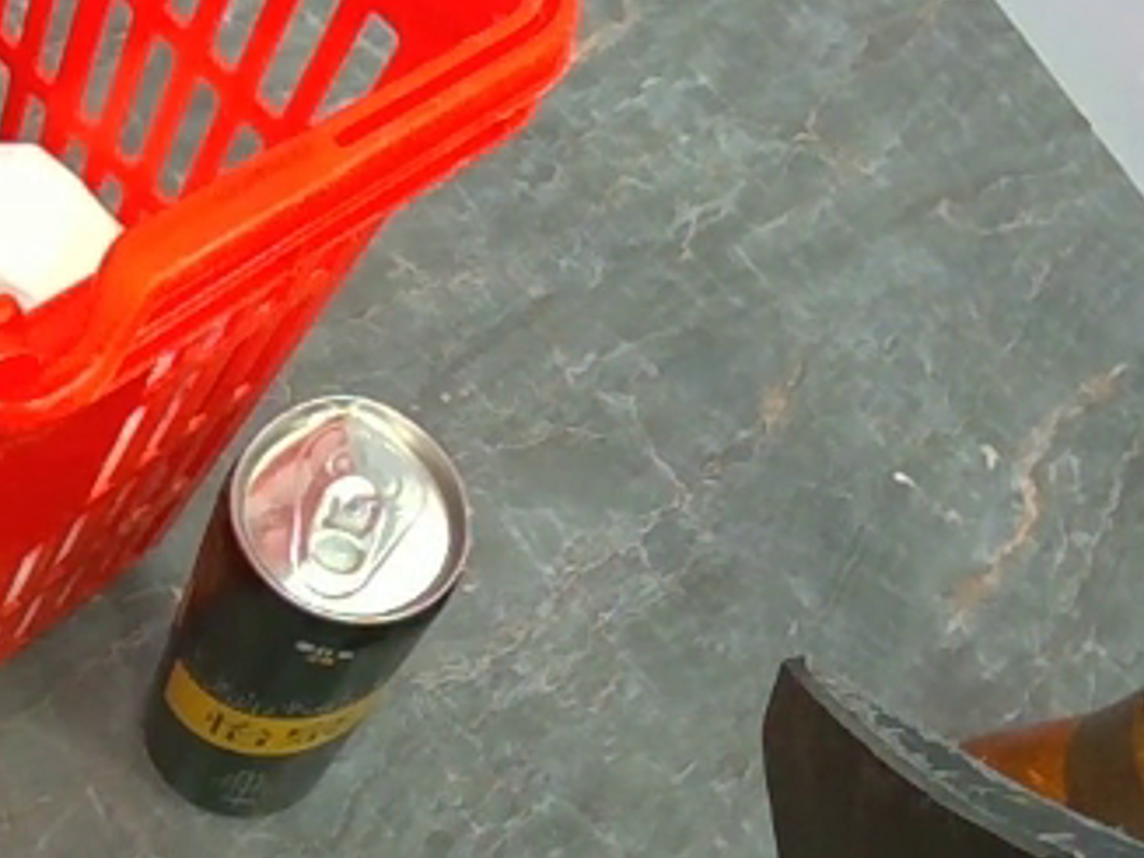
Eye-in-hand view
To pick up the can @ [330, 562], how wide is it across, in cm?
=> About 5.0 centimetres, judging by the image.
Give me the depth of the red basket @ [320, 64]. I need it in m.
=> Roughly 0.328 metres from the viewpoint.
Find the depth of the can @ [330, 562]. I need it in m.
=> Close to 0.322 metres.
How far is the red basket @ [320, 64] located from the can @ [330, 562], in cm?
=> About 10.8 centimetres.
